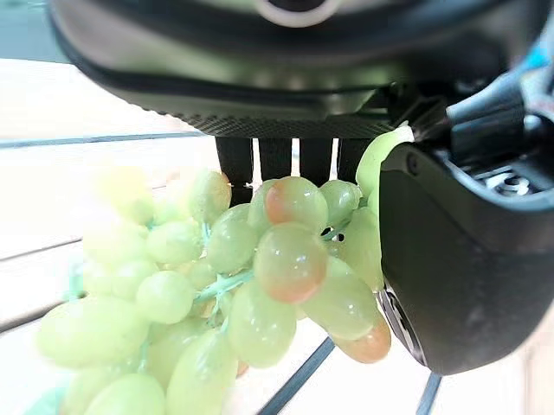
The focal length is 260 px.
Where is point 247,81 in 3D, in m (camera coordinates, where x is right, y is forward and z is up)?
(-0.009, 0.052, 0.027)

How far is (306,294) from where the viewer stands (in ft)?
0.25

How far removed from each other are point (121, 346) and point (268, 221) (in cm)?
6.2

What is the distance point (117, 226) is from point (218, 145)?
2.07 inches

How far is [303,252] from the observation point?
75 mm

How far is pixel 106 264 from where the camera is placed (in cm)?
10.0

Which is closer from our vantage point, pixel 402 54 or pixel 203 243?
pixel 402 54

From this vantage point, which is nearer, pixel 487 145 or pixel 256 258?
pixel 487 145

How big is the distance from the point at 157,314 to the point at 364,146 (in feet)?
0.31

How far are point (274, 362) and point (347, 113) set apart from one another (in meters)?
0.07

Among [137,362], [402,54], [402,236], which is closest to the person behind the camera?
[402,54]

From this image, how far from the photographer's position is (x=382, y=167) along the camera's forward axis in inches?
2.64

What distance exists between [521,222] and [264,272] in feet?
0.19

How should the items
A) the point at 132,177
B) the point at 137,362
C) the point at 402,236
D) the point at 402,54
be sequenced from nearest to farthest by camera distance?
the point at 402,54 → the point at 402,236 → the point at 137,362 → the point at 132,177

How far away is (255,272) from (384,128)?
5.5cm

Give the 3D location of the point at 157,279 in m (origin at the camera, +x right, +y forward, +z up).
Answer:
(-0.045, 0.088, -0.021)

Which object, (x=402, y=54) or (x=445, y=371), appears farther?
(x=445, y=371)

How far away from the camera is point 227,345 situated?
84mm

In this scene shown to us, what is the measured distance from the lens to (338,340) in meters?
0.08

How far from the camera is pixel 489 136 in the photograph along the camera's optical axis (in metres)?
0.05

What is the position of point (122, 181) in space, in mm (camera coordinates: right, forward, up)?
(-77, 121, 16)

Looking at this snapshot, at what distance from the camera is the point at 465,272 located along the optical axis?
53 mm

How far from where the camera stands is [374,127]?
69 mm
